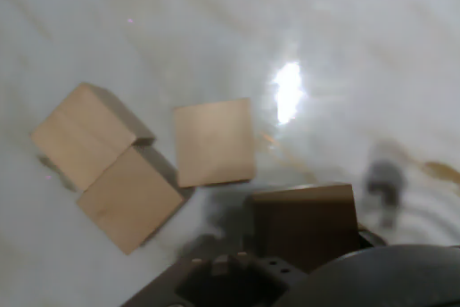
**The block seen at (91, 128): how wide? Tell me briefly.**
2.4 inches wide.

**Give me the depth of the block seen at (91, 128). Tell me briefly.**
It's 9.8 inches away.

